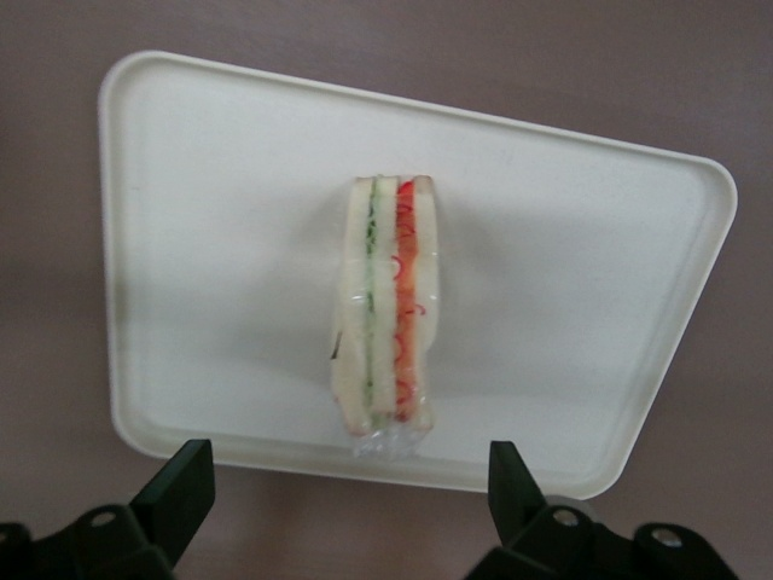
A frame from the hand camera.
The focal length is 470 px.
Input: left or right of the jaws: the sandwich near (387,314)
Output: Right.
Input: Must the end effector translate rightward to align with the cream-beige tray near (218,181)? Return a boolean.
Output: False
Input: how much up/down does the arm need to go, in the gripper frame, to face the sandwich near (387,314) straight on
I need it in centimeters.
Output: Up: 3.1 centimeters.
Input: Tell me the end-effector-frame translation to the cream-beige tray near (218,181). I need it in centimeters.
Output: Left: 9.0 centimeters; up: 10.0 centimeters; forward: 13.7 centimeters.
